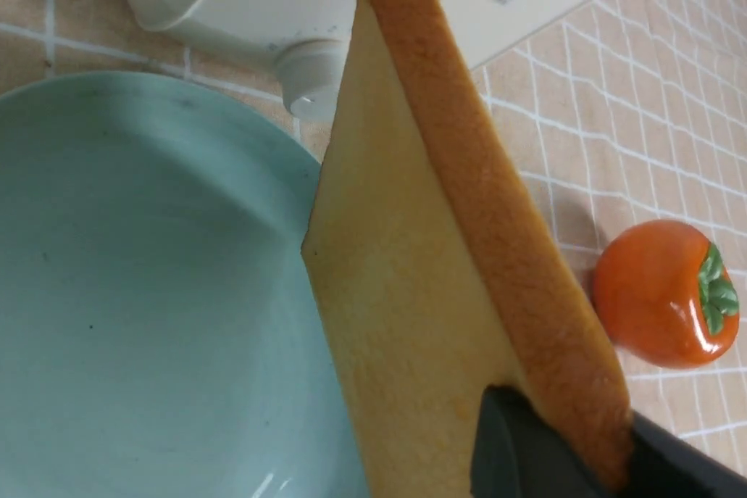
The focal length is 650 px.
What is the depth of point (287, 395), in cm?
23.6
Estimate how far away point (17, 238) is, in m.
0.19
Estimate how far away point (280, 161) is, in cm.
24.3
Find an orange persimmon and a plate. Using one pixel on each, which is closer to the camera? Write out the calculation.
Orange persimmon: at (664, 296), depth ≈ 35.5 cm
Plate: at (78, 372), depth ≈ 19.0 cm
Depths: 19.0 < 35.5
Closer to the camera: plate
